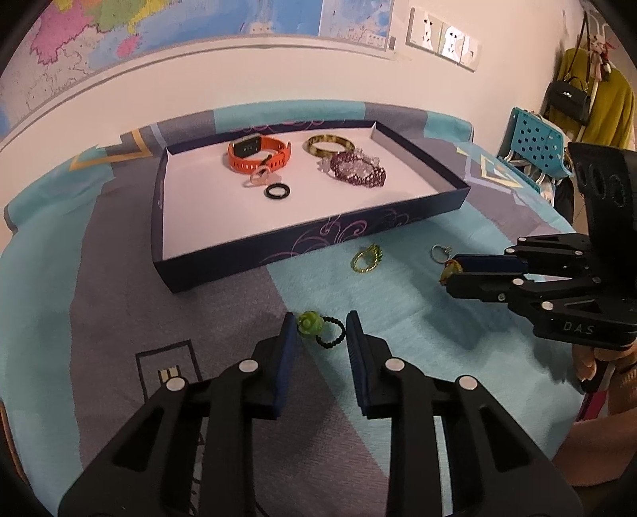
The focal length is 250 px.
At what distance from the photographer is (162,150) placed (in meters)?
0.270

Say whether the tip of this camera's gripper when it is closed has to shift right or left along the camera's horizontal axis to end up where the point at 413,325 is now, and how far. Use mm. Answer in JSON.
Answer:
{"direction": "right", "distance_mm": 61}

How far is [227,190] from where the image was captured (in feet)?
0.707

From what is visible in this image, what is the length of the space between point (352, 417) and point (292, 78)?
41.0 cm

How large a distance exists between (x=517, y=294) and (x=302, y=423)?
0.453 feet

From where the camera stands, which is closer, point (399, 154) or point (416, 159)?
point (416, 159)

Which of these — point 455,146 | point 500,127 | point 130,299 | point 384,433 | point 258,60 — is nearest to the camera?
point 384,433

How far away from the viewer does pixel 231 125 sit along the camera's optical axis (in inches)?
11.65

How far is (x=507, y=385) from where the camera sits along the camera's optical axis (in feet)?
0.379

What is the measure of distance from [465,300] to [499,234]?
0.130m

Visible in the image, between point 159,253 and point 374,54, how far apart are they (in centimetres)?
43.9

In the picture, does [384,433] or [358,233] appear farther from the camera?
[358,233]

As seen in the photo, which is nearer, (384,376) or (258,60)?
(384,376)

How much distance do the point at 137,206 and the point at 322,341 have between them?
8.61 inches

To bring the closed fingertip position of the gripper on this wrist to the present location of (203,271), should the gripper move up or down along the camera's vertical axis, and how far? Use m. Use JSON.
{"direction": "up", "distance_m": 0.026}

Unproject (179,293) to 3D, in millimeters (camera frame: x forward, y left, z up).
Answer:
(142, 93, -24)

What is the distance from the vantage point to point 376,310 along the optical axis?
0.154 m

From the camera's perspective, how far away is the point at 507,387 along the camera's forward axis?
11.5 centimetres

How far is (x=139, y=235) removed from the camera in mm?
170

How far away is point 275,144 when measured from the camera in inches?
10.41

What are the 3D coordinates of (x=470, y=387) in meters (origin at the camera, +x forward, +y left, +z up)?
(0.061, -0.050, -0.043)

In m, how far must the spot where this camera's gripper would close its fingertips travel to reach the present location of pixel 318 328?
0.006

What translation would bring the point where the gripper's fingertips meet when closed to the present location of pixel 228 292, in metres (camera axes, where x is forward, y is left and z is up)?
(0.019, 0.059, 0.012)

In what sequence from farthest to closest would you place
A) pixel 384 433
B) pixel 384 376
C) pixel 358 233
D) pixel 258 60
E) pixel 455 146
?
pixel 455 146 → pixel 258 60 → pixel 358 233 → pixel 384 433 → pixel 384 376

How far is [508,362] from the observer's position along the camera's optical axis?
0.419 ft

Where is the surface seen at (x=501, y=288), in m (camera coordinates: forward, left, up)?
(0.116, -0.109, -0.019)

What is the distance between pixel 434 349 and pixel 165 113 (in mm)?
408
